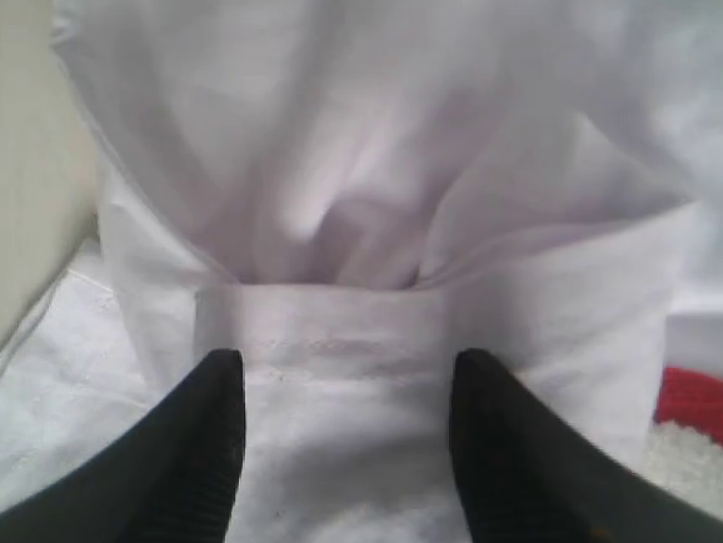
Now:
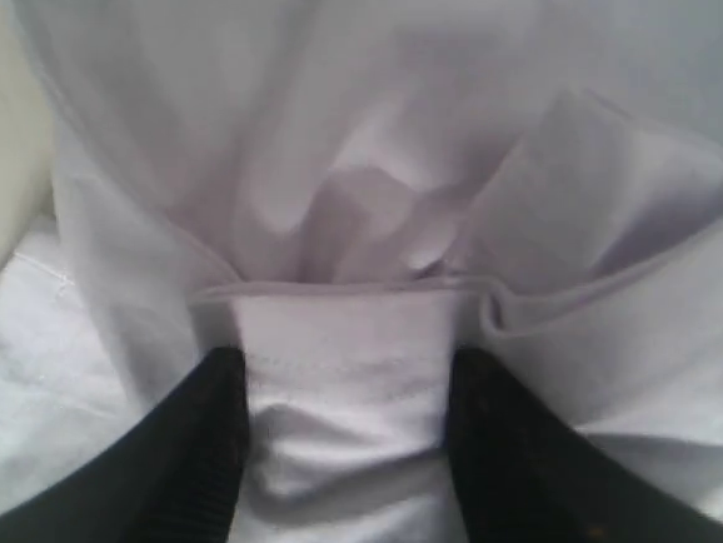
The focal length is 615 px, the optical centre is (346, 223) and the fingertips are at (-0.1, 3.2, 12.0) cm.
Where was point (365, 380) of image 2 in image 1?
[358, 370]
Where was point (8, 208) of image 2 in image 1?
[56, 232]
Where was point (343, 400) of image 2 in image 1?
[339, 387]
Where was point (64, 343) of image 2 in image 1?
[108, 346]
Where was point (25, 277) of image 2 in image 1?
[76, 291]
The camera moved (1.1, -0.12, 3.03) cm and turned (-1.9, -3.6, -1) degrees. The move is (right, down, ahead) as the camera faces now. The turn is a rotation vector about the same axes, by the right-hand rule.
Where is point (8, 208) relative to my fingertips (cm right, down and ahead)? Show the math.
Same point in image 1: (56, 232)
Lens distortion: small
Without the rotation = (56, 232) rotated by (1.9, 3.6, 1) degrees = (102, 207)
Parallax in x = 102 − 8 = 94 px
Pixels from centre = 102 − 346 = -244 px
Depth = (focal length × move right − pixels from centre × move ahead) / parallax = (615 × 1.1 − (-244) × 3.03) / 94 = (676.5 − (-739.32)) / 94 = 1415.82 / 94 = 15.1 cm
Right of the camera = (x − centre x) × depth / focal length = (8 − 346) × 15.1 / 615 = -8.3 cm
Down from the camera = (y − centre y) × depth / focal length = (208 − 223) × 15.1 / 615 = -0.4 cm
From the fingertips = (right, down, depth) − fingertips = (-8.3, -0.4, 15.1) − (-0.1, 3.2, 12.0) = (-8.2, -3.6, 3.1) cm
If I closed now, would that point be between the fingertips? no
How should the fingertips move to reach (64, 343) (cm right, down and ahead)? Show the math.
Same point in image 1: (108, 346)
Lens distortion: small
Without the rotation = (108, 346) rotated by (1.9, 3.6, 1) degrees = (151, 319)
Parallax in x = 151 − 64 = 87 px
Pixels from centre = 151 − 346 = -195 px
Depth = (focal length × move right − pixels from centre × move ahead) / parallax = (615 × 1.1 − (-195) × 3.03) / 87 = (676.5 − (-590.85)) / 87 = 1267.35 / 87 = 14.6 cm
Right of the camera = (x − centre x) × depth / focal length = (64 − 346) × 14.6 / 615 = -6.7 cm
Down from the camera = (y − centre y) × depth / focal length = (343 − 223) × 14.6 / 615 = 2.8 cm
From the fingertips = (right, down, depth) − fingertips = (-6.7, 2.8, 14.6) − (-0.1, 3.2, 12.0) = (-6.6, -0.4, 2.6) cm
If I closed now, would that point be between the fingertips? no
